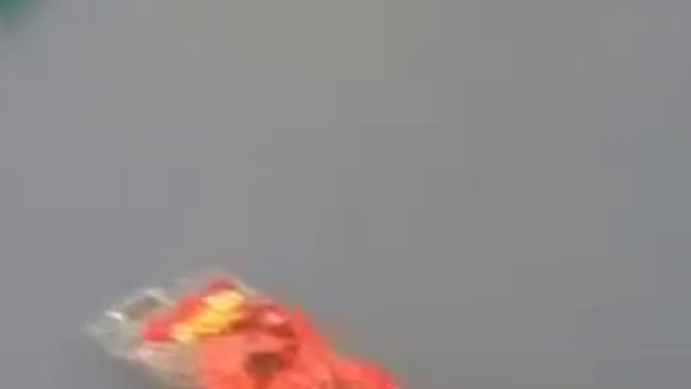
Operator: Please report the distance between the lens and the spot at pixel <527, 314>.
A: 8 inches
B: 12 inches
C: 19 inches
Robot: A
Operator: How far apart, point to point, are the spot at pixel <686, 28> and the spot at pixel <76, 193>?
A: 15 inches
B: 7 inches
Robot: B
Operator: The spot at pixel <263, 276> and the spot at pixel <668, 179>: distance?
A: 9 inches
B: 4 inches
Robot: B
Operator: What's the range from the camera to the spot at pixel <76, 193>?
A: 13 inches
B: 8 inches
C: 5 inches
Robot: B
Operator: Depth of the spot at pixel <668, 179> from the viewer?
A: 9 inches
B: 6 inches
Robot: A
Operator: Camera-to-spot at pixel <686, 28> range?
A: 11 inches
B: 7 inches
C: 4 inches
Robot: A
